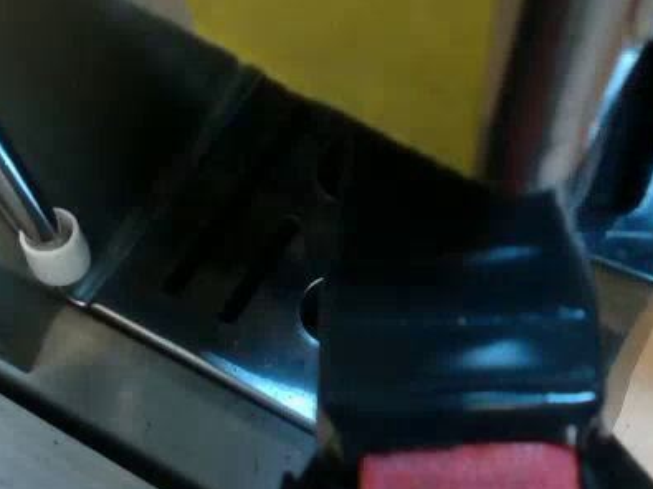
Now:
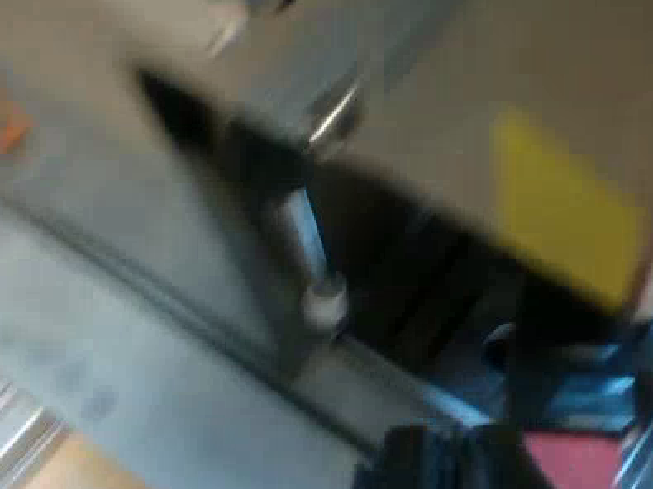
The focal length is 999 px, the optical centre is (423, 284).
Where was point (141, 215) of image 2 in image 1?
out of view
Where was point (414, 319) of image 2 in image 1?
[200, 277]
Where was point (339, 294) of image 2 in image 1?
[69, 244]
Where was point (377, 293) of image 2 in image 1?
[146, 244]
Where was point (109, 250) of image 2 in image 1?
out of view
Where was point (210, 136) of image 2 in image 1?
out of view
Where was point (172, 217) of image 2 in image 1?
out of view
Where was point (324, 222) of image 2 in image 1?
[30, 133]
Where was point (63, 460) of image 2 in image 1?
out of view
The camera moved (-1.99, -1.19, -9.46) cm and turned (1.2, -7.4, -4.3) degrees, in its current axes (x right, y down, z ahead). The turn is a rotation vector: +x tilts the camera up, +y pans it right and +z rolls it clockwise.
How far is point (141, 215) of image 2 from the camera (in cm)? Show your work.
Match in image 1: out of view, so can't triangulate
Depth: about 38.1 cm
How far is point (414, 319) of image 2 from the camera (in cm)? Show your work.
Match in image 1: (200, 277)
Lens distortion: small
With the camera's turn undone = (200, 277) rotated by (-1.2, 7.4, 4.3) degrees = (333, 286)
Shift in x = 333 - 414 = -81 px
Pixels from centre = 333 - 423 = -90 px
Depth = (focal length * move right - pixels from centre * move ahead) / shift = (999 * (-1.99) - (-90) * (-9.46)) / (-81) = (-1988.01 - 851.4) / (-81) = -2839.41 / (-81) = 35.1 cm
